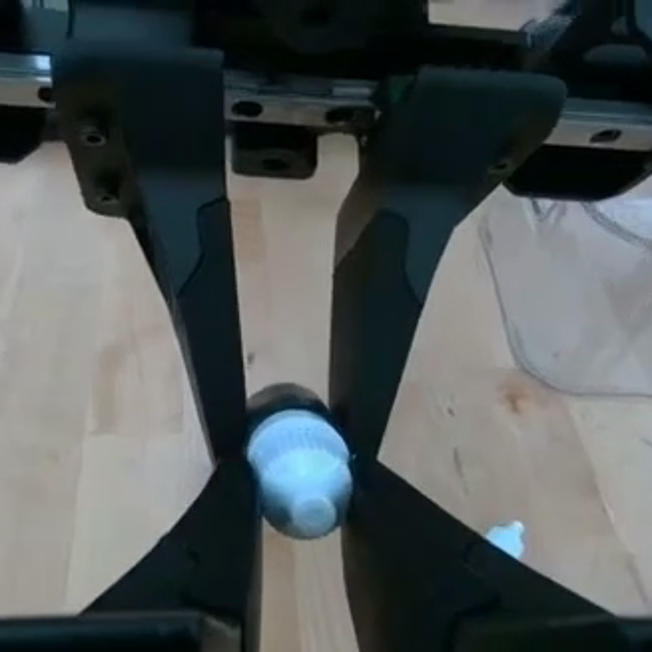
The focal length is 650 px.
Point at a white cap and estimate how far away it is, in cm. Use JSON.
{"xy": [300, 455], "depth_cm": 9.8}
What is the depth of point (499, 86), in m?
0.110
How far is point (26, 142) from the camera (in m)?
0.160
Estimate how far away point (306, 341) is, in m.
0.339
